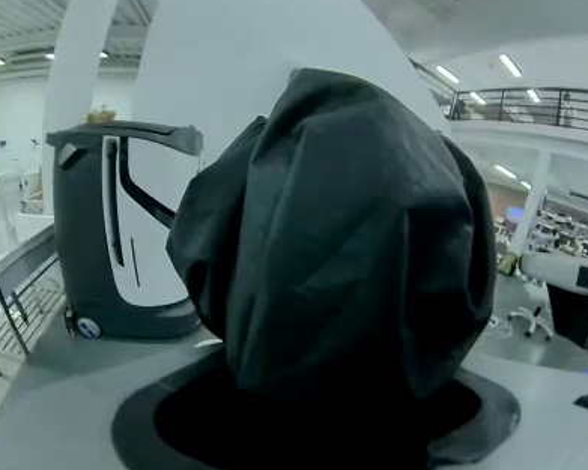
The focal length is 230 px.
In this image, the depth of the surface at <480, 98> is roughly 4.0 m.
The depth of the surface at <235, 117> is 2.0 m.
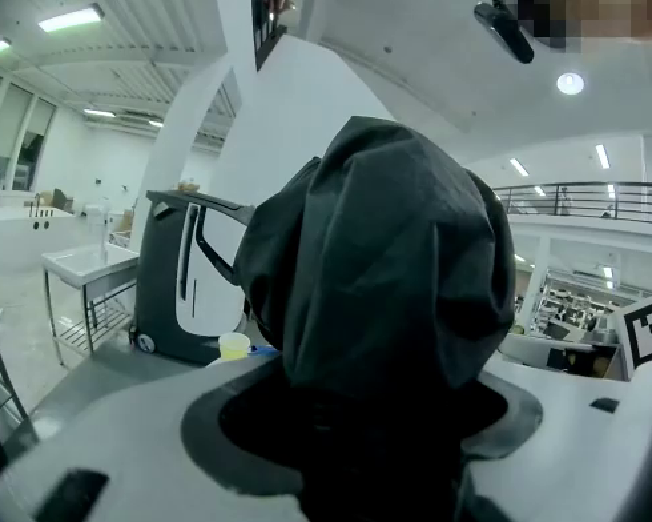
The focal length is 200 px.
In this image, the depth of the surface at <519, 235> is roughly 3.4 m.
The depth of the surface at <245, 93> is 2.0 m.
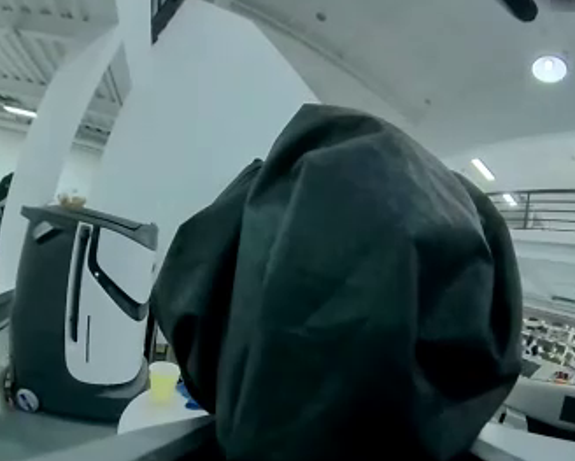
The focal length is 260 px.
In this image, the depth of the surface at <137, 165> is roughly 2.4 m.
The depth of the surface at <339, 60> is 5.8 m.
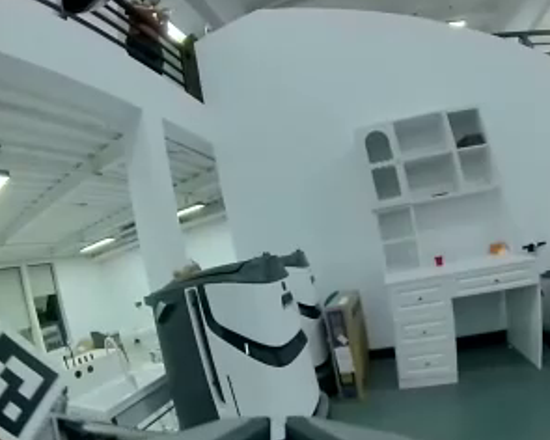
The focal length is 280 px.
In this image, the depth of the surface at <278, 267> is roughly 1.4 m.
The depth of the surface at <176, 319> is 1.2 m.
